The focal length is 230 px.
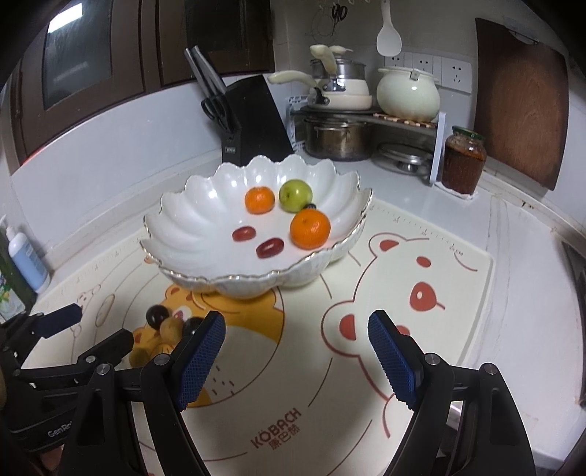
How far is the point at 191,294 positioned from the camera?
0.236m

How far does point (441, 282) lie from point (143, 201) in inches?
22.17

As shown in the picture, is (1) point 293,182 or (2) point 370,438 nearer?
(2) point 370,438

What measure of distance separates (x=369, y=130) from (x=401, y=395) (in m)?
0.577

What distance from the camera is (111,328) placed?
194 mm

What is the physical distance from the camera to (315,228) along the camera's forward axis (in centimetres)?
24.6

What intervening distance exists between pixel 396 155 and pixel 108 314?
0.599 meters

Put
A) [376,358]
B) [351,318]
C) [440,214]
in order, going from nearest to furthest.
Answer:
[376,358], [351,318], [440,214]

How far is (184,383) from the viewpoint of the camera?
6.5cm

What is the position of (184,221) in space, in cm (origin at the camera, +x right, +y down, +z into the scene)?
(-16.5, -4.5, 30.3)

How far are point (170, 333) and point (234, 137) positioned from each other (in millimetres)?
403

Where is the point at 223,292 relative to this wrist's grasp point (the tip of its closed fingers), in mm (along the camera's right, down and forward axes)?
(-59, -4, 45)

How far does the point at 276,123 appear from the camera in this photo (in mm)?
455

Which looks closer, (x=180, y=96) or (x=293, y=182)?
(x=293, y=182)

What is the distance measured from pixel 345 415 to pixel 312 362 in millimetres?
55

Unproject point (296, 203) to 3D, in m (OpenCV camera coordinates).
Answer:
(0.000, -0.069, 0.314)

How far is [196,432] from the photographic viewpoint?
0.403 feet

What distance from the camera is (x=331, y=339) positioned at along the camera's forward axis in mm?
189

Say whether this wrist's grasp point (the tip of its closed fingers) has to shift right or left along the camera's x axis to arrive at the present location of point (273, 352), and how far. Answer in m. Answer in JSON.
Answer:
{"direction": "left", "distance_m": 0.021}

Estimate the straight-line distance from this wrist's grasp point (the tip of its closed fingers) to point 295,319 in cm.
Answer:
8.3

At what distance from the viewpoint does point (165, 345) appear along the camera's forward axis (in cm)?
18.4

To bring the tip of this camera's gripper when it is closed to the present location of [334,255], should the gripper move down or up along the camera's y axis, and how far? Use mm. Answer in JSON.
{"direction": "up", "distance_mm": 34}

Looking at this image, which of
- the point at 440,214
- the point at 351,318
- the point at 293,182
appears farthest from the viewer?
the point at 440,214

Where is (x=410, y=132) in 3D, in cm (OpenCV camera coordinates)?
(33.2, -34.6, 52.7)

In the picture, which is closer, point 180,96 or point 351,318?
point 351,318

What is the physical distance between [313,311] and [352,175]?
0.191 metres

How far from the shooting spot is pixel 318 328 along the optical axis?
0.199m
